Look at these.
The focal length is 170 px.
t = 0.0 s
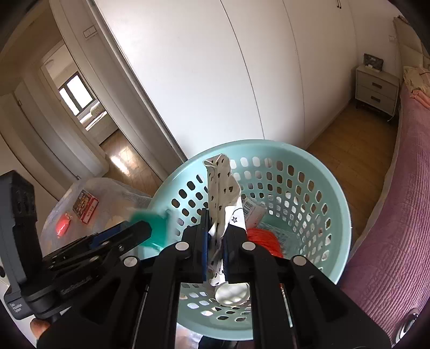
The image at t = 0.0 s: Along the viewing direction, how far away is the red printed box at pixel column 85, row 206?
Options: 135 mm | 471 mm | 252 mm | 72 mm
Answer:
252 mm
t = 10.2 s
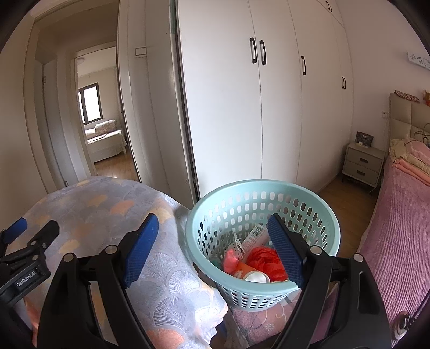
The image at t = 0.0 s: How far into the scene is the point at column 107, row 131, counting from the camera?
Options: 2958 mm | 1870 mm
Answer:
2958 mm
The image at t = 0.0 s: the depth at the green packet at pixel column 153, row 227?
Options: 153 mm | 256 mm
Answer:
153 mm
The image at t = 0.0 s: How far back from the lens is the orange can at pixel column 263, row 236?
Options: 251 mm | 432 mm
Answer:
251 mm
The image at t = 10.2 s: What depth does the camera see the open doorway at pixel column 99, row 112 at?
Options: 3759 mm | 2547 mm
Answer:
3759 mm
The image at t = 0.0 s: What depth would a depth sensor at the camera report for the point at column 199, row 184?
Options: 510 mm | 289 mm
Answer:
289 mm
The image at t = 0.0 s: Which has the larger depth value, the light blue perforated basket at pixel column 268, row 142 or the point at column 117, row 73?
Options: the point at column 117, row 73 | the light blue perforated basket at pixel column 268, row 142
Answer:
the point at column 117, row 73
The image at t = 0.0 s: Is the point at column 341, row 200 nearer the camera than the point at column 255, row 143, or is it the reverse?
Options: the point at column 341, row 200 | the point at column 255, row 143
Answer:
the point at column 341, row 200
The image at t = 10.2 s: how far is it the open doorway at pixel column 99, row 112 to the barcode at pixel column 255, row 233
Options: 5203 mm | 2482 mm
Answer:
5203 mm
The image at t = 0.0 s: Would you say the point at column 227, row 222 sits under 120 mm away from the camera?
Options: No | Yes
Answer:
Yes
